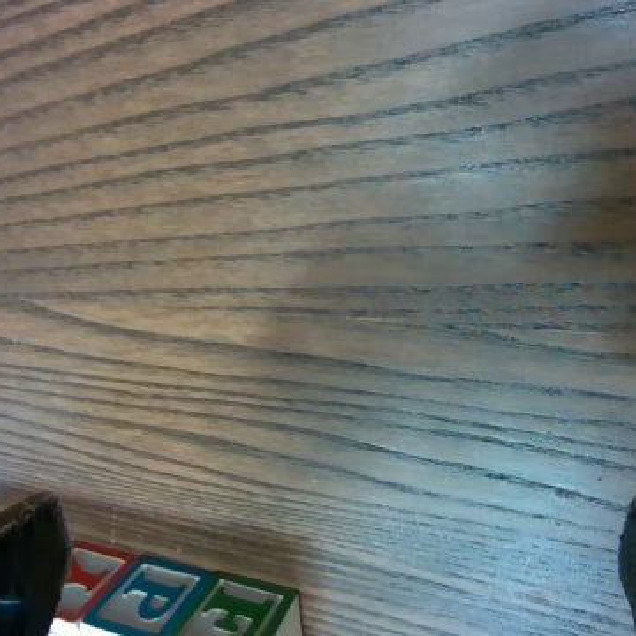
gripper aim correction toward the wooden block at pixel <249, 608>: 0.03 m to the left and 0.08 m down.
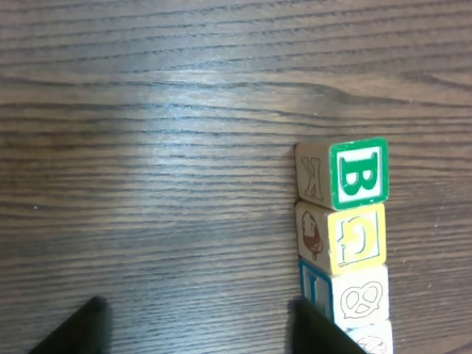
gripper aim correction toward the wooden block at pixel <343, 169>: 0.07 m to the right and 0.02 m up.
